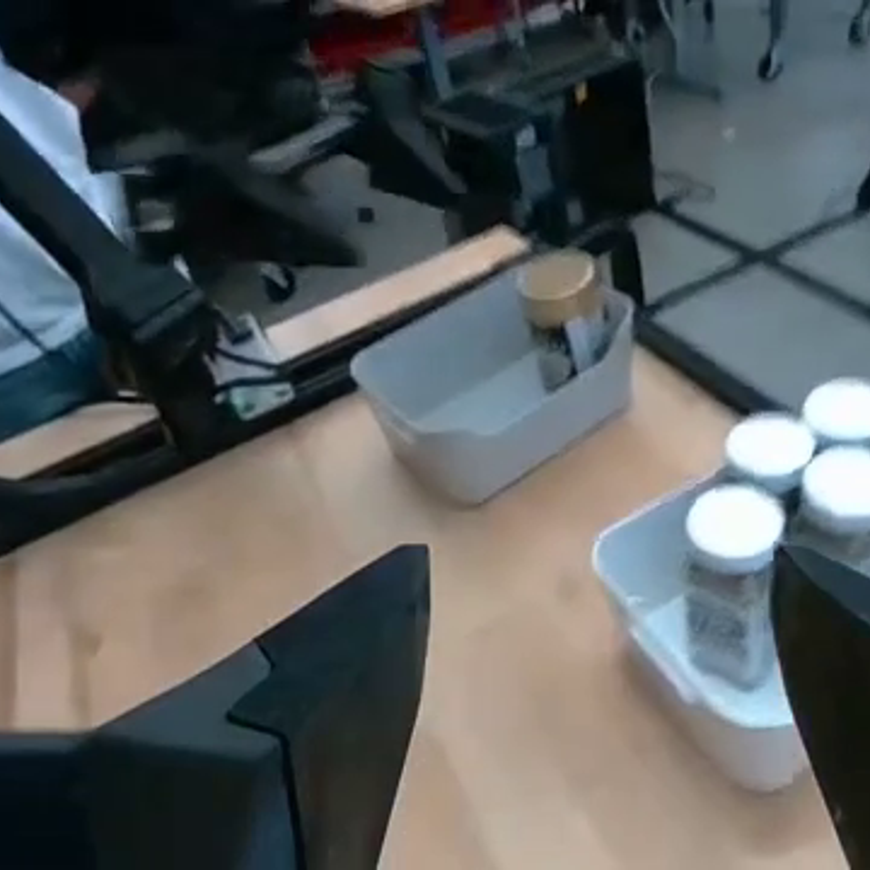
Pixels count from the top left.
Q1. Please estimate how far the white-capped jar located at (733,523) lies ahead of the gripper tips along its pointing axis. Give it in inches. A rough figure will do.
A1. 9 in

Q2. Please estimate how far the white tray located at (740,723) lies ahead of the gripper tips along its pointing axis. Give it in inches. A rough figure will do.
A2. 7 in

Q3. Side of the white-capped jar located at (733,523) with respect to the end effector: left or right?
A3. right

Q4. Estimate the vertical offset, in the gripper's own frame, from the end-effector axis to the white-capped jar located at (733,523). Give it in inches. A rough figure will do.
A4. 4 in down

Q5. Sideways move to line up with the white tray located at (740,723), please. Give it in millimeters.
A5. 81 mm right

